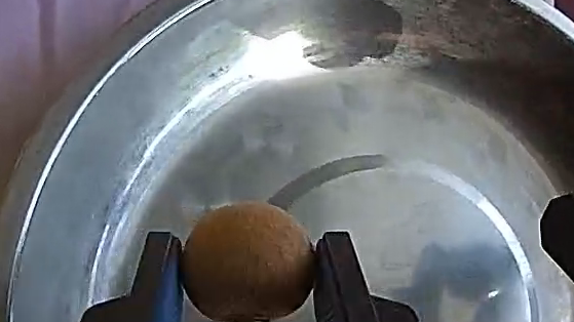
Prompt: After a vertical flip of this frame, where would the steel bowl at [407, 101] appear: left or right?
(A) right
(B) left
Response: A

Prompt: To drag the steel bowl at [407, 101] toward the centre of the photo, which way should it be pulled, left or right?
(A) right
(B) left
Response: B

